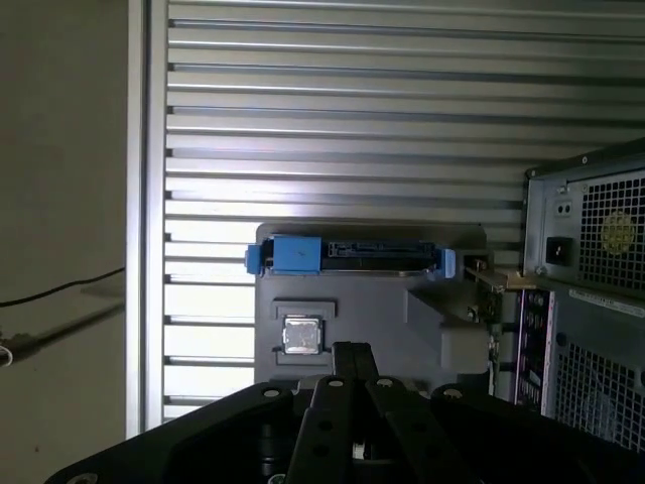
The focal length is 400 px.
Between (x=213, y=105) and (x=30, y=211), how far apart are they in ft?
3.638

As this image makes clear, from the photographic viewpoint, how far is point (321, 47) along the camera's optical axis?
0.369 m

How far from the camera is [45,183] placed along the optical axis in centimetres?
116.8

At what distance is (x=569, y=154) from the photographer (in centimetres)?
37.6

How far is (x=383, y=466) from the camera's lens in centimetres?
8.4

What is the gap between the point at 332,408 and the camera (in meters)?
0.097

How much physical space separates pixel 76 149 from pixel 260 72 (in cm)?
104.6

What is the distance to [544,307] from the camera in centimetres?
33.6

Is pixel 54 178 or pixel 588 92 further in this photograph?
pixel 54 178

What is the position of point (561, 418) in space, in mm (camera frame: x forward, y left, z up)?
(308, -187, -135)

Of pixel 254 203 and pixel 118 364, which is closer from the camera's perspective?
pixel 254 203

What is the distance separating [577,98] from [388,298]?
26.2cm

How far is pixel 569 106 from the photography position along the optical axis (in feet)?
1.227

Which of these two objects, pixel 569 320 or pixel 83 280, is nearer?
pixel 569 320

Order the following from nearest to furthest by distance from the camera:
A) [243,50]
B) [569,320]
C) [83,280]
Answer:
[569,320] < [243,50] < [83,280]

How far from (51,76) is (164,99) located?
3.544 feet

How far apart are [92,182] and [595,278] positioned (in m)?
1.260

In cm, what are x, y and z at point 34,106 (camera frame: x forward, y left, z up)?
(115.8, 84.9, 41.3)

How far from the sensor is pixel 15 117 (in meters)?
1.160

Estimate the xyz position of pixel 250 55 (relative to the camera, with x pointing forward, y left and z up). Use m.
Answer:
(0.368, 0.068, 0.177)

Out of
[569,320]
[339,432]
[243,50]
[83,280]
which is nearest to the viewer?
[339,432]

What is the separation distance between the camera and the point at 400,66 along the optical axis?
0.370m

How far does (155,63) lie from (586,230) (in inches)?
15.70
